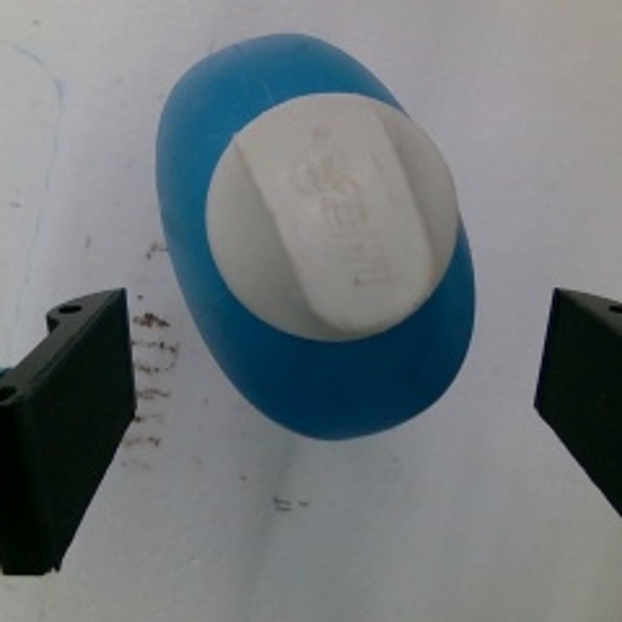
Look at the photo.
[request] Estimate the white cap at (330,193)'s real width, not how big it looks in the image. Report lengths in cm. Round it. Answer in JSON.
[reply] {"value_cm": 3}
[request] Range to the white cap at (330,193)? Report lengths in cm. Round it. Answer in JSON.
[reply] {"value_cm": 7}
